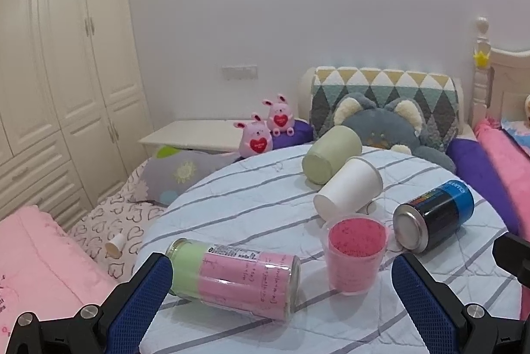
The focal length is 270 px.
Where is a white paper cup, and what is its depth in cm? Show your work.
Pixel: (354, 187)
Edges: (322, 218), (373, 166)
Size in the image = sqrt((373 - 322)^2 + (218 - 166)^2) = 73 px
Actual size: about 10.3 cm
Depth = focal length * actual size / size in the image = 270 * 10.3 / 73 = 38.1 cm
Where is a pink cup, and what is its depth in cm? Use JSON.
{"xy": [354, 241], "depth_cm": 26.4}
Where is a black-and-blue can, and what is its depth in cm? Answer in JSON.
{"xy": [426, 220], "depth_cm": 26.7}
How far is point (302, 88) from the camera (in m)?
1.208
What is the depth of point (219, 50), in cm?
145.2
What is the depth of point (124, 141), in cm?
179.0
